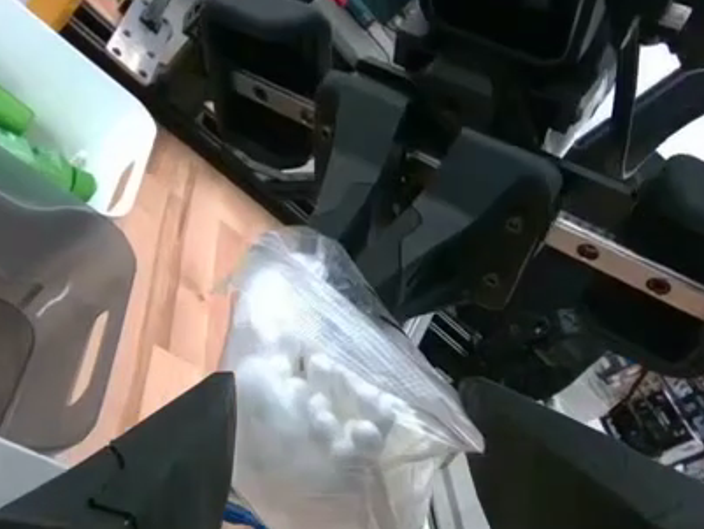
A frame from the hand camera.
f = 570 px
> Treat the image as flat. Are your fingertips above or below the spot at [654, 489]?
above
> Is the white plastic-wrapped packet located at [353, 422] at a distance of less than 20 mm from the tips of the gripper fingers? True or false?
true
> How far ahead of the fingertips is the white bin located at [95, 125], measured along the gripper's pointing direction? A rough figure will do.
31 cm
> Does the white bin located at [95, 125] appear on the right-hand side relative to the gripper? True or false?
false
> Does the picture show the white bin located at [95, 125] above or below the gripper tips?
above
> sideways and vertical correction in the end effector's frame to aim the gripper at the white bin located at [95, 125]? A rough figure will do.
15 cm to the left and 3 cm up
